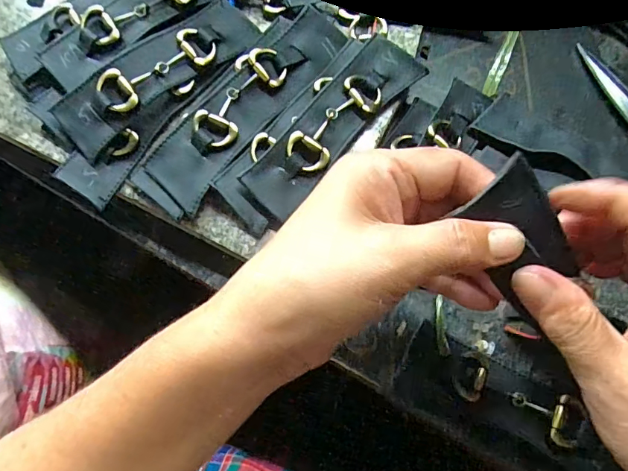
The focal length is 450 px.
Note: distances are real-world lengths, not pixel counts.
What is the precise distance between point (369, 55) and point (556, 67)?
5.54 inches

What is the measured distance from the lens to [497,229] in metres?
0.17

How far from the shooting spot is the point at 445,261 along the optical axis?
16.0cm

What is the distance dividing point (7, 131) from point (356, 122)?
0.22m

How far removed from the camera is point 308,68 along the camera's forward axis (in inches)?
11.11

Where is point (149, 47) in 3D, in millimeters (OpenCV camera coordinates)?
(-100, -115, 275)

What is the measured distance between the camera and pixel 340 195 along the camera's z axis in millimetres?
169

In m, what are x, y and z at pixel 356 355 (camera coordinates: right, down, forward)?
(0.024, 0.068, 0.253)

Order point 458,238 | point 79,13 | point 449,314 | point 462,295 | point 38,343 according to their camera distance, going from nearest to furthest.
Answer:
point 458,238 < point 462,295 < point 449,314 < point 79,13 < point 38,343

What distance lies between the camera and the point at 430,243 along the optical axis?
16.0 cm

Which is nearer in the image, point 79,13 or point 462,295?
point 462,295

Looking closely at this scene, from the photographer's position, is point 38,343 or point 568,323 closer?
point 568,323

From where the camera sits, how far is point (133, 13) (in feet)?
0.92

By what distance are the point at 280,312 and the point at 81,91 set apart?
7.88 inches

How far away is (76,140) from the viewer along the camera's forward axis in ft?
0.88

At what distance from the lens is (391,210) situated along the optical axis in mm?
172

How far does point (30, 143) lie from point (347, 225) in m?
0.22

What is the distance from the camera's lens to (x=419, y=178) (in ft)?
0.58

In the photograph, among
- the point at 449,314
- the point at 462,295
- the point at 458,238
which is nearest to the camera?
the point at 458,238

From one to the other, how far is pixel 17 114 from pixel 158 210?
116 mm

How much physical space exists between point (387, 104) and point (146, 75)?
0.480 feet

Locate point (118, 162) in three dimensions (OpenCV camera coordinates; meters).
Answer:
(-0.117, -0.043, 0.271)

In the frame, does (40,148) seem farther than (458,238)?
Yes
